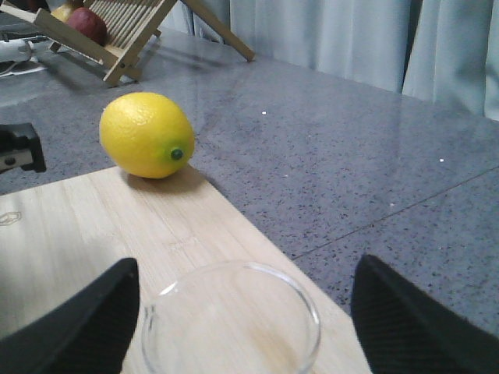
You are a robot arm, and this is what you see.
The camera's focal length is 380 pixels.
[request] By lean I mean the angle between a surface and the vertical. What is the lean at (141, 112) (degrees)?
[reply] 63°
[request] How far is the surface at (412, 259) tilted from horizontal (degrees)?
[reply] 0°
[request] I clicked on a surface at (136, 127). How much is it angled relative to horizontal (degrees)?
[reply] 46°
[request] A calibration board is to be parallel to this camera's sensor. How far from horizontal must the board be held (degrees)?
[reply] 60°
